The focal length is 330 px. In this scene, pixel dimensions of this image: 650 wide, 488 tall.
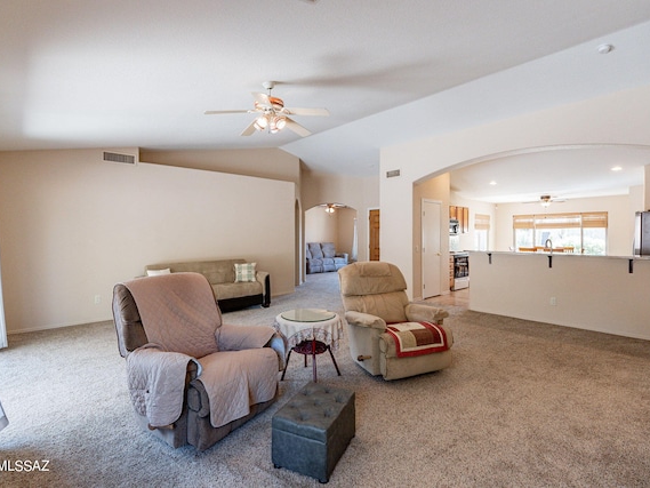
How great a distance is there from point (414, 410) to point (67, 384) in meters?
3.12

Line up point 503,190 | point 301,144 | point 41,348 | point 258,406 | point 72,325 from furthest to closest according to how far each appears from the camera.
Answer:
point 503,190 → point 301,144 → point 72,325 → point 41,348 → point 258,406

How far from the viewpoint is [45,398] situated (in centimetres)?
272

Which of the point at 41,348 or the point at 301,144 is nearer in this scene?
the point at 41,348

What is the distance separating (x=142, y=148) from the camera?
18.6ft

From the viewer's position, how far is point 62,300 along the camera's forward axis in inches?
187

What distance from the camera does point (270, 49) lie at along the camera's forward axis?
9.25ft

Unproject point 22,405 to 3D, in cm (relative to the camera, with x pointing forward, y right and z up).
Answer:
(261, -251, -133)

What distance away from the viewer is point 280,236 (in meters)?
7.42

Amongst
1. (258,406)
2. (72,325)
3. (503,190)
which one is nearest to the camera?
(258,406)

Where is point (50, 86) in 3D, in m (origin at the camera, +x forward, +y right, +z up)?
(2.84, -2.47, 1.42)

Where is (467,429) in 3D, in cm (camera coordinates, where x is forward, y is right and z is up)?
(232, 100, -130)

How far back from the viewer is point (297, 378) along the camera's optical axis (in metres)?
3.13

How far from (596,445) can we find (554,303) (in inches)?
132

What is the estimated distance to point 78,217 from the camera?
191 inches

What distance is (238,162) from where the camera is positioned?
281 inches

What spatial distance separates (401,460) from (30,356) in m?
4.18

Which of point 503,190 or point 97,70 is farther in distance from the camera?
point 503,190

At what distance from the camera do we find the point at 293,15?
237cm

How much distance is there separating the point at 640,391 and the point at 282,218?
614 centimetres

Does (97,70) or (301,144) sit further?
(301,144)

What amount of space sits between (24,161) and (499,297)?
24.8ft

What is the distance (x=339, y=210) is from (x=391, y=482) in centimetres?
1204
